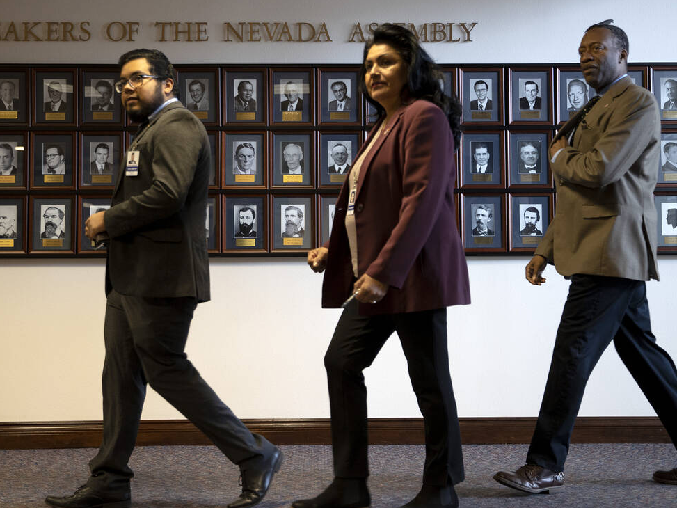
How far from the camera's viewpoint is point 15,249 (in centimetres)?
410

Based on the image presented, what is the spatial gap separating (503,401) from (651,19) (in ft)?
7.21

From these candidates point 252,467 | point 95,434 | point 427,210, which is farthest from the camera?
point 95,434

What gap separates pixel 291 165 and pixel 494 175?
3.55 feet

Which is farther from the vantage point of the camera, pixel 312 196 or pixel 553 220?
pixel 312 196

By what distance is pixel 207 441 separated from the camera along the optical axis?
4.10 meters

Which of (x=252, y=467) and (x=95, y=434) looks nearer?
(x=252, y=467)

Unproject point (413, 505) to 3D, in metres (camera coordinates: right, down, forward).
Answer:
(0.24, 0.82, 2.55)

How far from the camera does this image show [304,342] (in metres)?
4.16

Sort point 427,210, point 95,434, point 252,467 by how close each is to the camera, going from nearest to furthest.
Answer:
1. point 427,210
2. point 252,467
3. point 95,434

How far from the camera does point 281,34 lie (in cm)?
415

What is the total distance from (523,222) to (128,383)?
2261 millimetres

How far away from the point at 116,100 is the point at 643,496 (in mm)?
3119

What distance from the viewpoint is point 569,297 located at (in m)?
3.07

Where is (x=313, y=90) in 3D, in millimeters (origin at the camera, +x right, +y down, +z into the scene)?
(-132, -868, 4140)

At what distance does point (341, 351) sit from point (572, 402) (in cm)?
97

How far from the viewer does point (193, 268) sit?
280 cm

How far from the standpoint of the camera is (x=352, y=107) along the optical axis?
416 centimetres

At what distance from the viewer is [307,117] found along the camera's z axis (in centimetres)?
415

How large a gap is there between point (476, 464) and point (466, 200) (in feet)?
4.50

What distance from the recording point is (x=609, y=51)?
10.1ft

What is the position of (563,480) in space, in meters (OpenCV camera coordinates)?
(0.92, 0.92, 3.17)

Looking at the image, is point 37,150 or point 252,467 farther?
point 37,150
